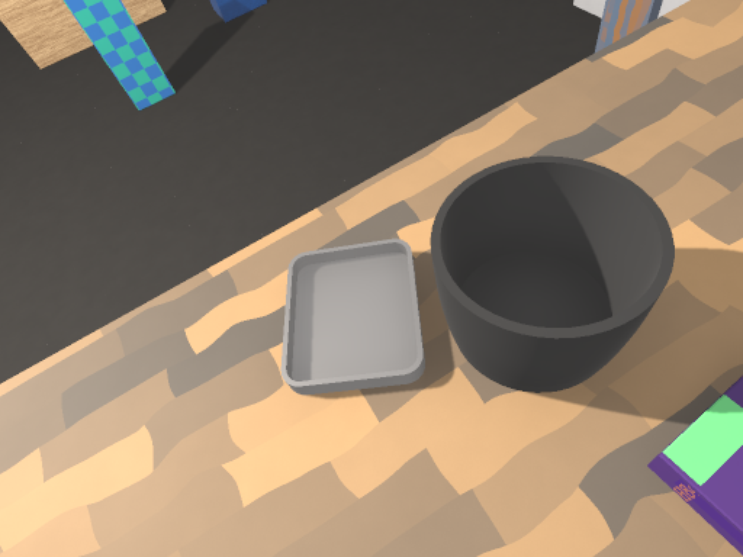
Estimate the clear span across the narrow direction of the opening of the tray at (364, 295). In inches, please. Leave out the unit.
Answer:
3
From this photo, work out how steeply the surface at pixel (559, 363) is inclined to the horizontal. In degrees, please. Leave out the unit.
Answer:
87
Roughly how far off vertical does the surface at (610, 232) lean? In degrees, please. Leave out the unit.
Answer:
3
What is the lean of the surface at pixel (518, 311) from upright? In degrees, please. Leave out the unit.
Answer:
90
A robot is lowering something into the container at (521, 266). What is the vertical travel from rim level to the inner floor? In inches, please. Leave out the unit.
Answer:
3
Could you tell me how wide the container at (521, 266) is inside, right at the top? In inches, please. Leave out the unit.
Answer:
4
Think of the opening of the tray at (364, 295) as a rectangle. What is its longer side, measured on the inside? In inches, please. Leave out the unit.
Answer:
4
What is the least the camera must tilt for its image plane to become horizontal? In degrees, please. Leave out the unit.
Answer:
36
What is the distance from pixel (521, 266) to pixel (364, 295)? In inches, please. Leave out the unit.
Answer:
4
